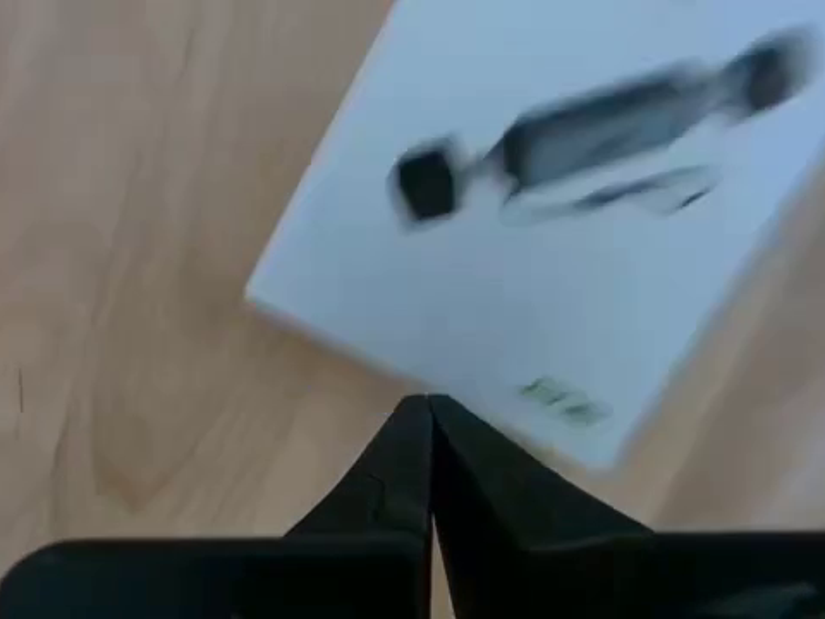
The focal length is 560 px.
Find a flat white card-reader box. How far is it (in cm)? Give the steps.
Pixel: (571, 224)
Endpoints: (374, 41), (760, 245)
Size in the image = sqrt((760 - 374)**2 + (245 - 41)**2) = 437 px
True size ~ 8.3 cm
Distance = focal length * true size / size in the image = 560 * 8.3 / 437 = 10.6 cm
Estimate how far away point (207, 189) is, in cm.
11.2
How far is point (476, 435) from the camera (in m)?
0.09
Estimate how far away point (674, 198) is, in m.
0.10
